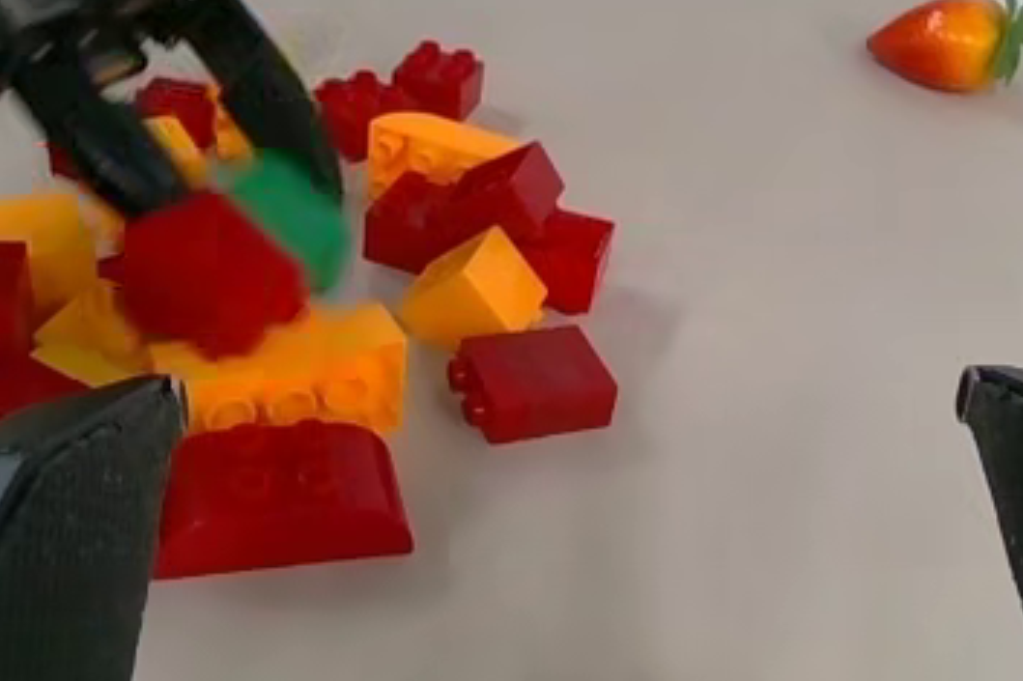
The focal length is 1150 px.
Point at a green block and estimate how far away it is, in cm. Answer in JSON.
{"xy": [273, 195], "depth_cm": 33.6}
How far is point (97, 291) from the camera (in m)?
0.300
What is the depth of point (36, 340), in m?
0.284
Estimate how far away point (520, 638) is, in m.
0.267
